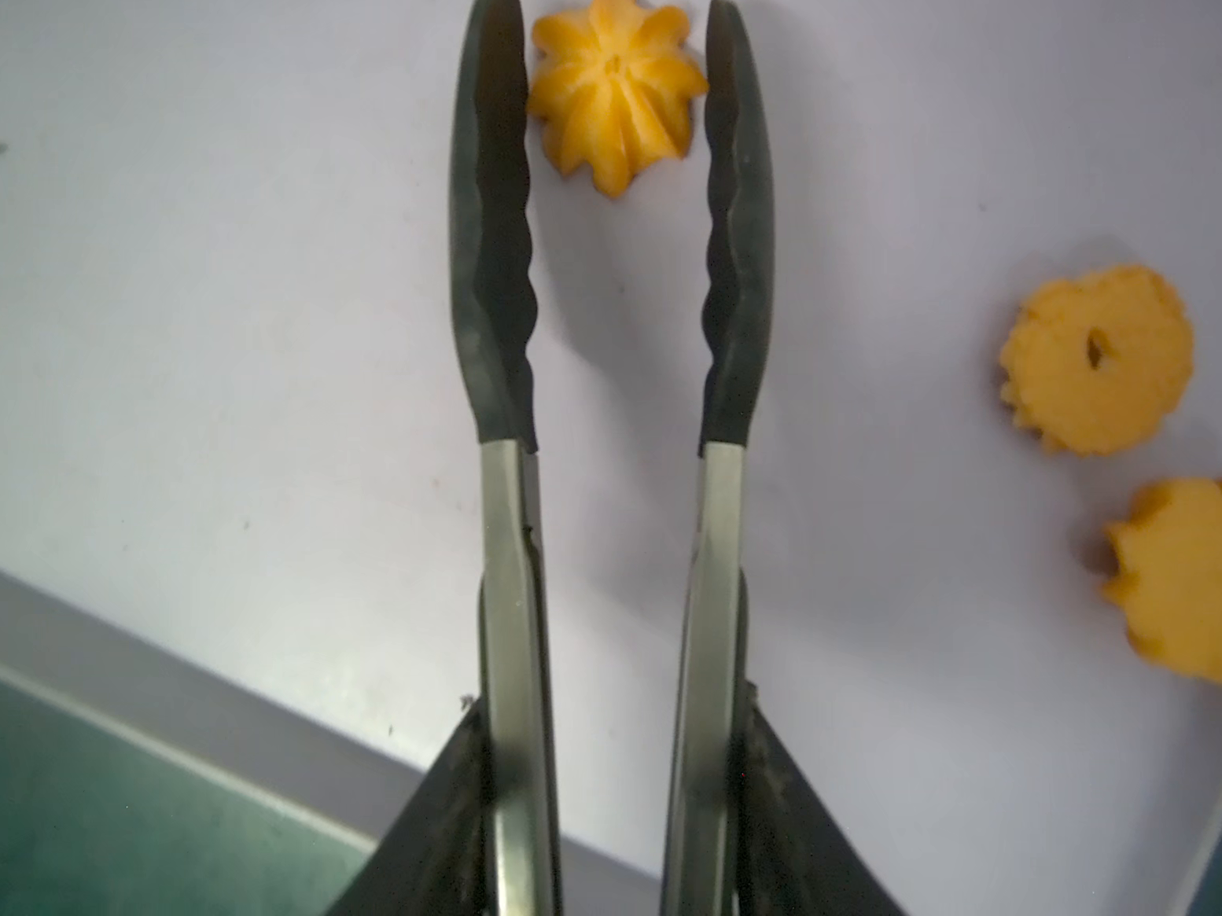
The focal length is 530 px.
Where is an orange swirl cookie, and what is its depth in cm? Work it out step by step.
Position in the image: (1098, 354)
Endpoints: (1004, 385), (1193, 342)
Size in pixels = sqrt((1193 - 1004)**2 + (385 - 342)**2) = 194 px
True size ~ 4.3 cm
Distance = focal length * true size / size in pixels = 530 * 4.3 / 194 = 11.7 cm
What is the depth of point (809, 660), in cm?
13.2
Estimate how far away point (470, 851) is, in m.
0.070
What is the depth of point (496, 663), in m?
0.074
